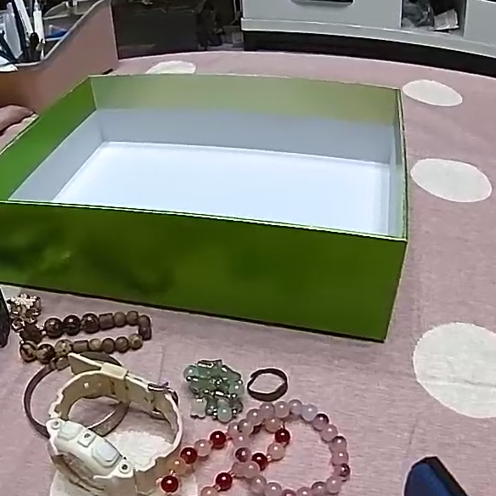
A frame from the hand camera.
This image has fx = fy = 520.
From the camera's view, which of right or left makes the statement 'the green charm at <218, 387> lies to the ___ of the cream watch at <81, 453>' true?
(A) right
(B) left

A

Compared with the green charm at <218, 387>, which side edge of the frame is the cream watch at <81, 453> farther from, left or right?
(A) left
(B) right

B

